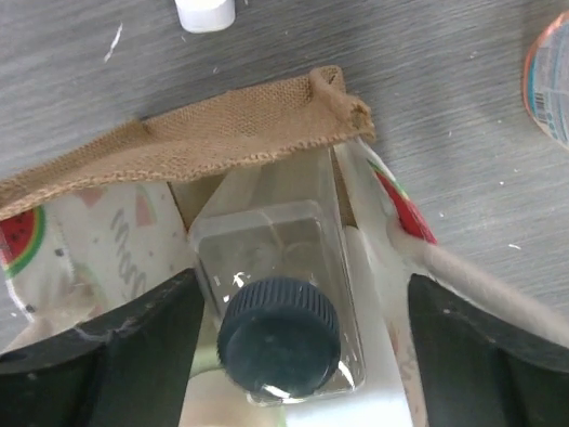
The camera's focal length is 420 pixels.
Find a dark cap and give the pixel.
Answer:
<278, 338>
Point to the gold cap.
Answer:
No gold cap in view
